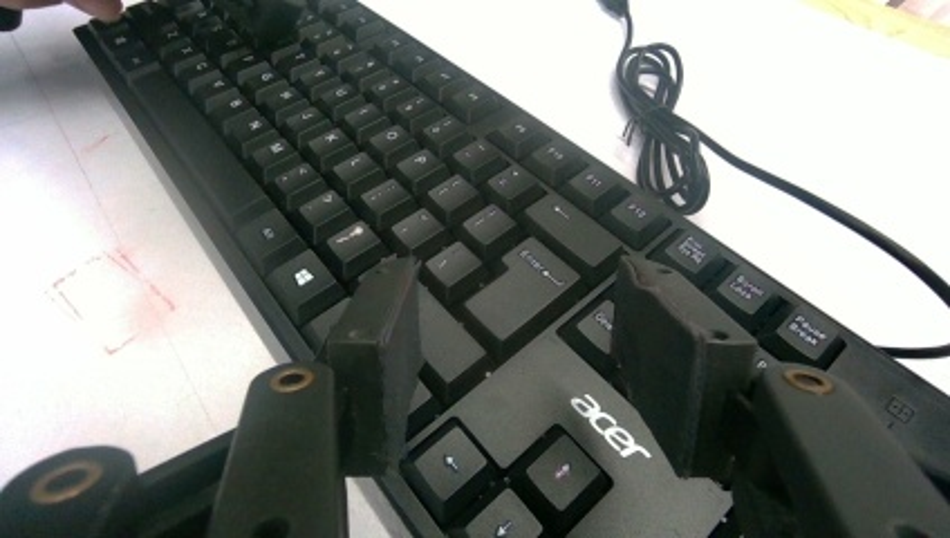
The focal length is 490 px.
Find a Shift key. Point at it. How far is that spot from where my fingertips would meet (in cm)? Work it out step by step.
Where the fingertips would meet: pixel (512, 305), depth ≈ 11.2 cm
Shift key: pixel (536, 290), depth ≈ 14.4 cm
Forward = object depth - fingertip depth = 14.4 - 11.2 = 3.2 cm
Right of the fingertips ≈ 1.0 cm
Down from the fingertips ≈ -0.2 cm
Straight-line distance = sqrt(forward^2 + right^2 + down^2) = sqrt(3.2^2 + 1.0^2 + (-0.2)^2) = 3.4 cm
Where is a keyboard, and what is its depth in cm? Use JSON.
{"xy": [348, 158], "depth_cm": 18.5}
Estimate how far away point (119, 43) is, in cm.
23.4
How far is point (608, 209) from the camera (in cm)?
16.9
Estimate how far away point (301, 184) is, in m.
0.171
